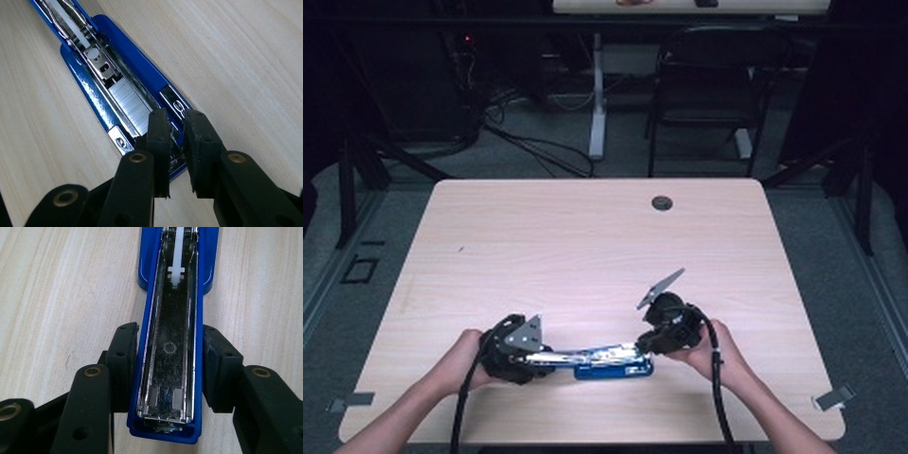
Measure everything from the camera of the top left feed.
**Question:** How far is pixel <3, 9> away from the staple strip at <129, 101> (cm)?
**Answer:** 17.1 cm

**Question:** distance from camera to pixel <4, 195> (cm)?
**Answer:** 16.5 cm

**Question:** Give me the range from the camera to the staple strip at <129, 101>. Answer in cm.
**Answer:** 13.4 cm

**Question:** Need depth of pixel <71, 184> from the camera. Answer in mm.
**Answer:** 61 mm

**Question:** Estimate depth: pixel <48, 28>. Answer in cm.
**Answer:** 18.5 cm

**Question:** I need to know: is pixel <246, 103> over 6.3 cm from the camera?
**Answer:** Yes

